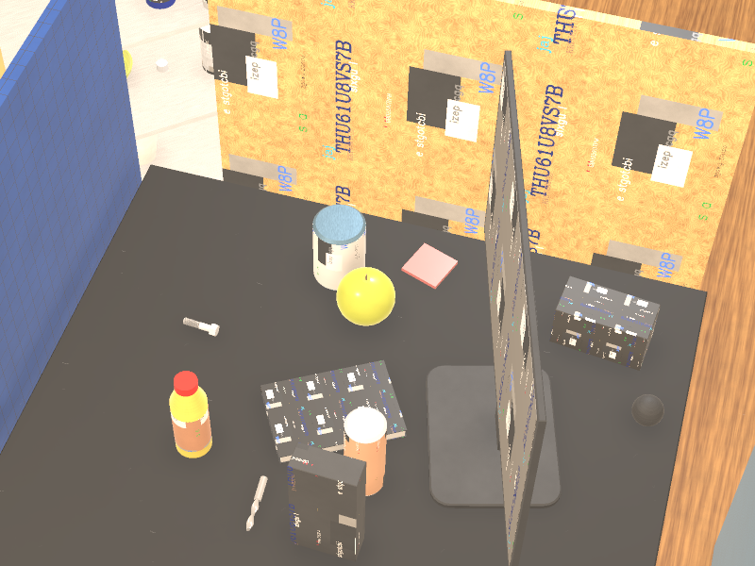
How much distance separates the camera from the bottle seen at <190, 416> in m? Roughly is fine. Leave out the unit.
1.9
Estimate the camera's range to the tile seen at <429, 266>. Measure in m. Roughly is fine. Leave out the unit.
2.2
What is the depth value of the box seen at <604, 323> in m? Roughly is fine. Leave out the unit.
2.0
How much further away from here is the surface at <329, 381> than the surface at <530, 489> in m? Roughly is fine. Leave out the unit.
0.4
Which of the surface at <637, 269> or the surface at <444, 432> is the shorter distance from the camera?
surface at <444, 432>
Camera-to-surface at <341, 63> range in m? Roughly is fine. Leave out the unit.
2.5
